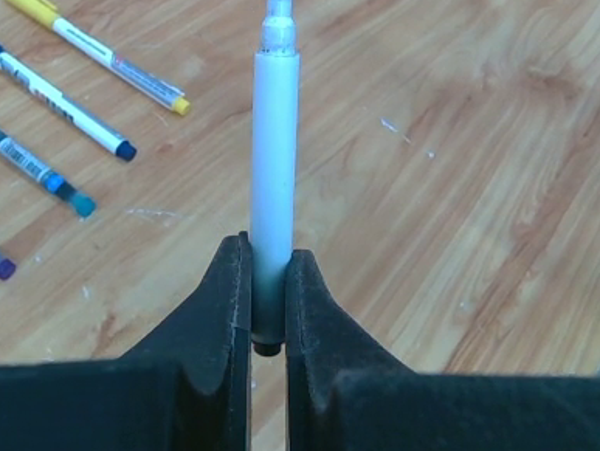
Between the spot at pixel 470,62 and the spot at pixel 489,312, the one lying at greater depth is the spot at pixel 470,62.
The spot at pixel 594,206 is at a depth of 40.0 centimeters.
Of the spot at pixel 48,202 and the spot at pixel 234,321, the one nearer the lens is the spot at pixel 234,321.
